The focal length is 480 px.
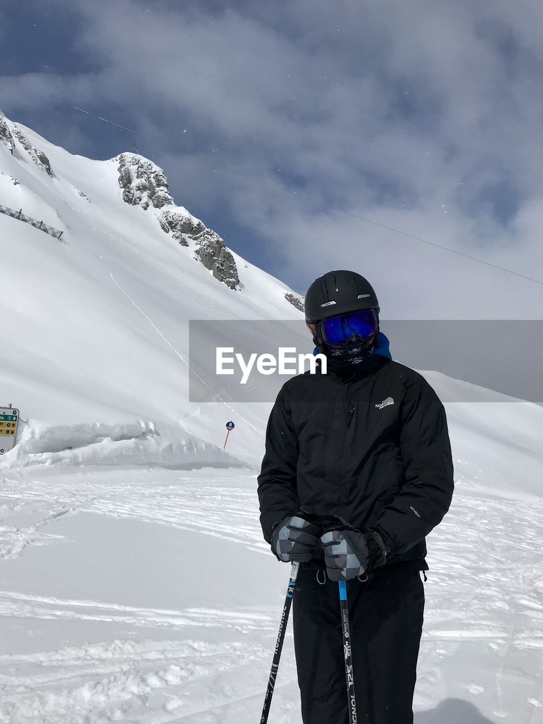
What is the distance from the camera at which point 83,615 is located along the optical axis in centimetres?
416

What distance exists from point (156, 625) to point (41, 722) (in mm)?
1457

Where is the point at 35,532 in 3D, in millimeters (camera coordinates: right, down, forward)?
(-3295, 2389, 6773)

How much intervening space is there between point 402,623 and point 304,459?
2.61 feet

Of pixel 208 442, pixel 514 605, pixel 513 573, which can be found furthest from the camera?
pixel 208 442

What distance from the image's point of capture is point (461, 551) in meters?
7.91

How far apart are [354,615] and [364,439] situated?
753 millimetres

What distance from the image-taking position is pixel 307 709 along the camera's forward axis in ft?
7.01

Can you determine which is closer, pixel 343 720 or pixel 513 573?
pixel 343 720

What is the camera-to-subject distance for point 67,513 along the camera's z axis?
821 centimetres

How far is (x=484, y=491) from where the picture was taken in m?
20.8

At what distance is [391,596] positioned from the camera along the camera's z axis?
81.5 inches

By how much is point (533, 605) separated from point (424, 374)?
45.2 metres

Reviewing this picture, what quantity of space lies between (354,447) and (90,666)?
2626 mm

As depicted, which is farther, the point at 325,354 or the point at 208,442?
the point at 208,442

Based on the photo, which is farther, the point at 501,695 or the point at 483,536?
the point at 483,536

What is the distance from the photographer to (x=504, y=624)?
15.5 ft

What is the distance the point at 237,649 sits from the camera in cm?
379

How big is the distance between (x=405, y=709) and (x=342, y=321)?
67.2 inches

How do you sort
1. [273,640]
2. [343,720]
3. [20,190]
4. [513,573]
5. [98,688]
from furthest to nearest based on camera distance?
[20,190]
[513,573]
[273,640]
[98,688]
[343,720]

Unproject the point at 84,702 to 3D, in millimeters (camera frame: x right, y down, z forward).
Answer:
(-1119, 2039, 2896)

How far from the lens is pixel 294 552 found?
2.05 m

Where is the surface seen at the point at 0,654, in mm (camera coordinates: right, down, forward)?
(-1890, 2044, 3385)
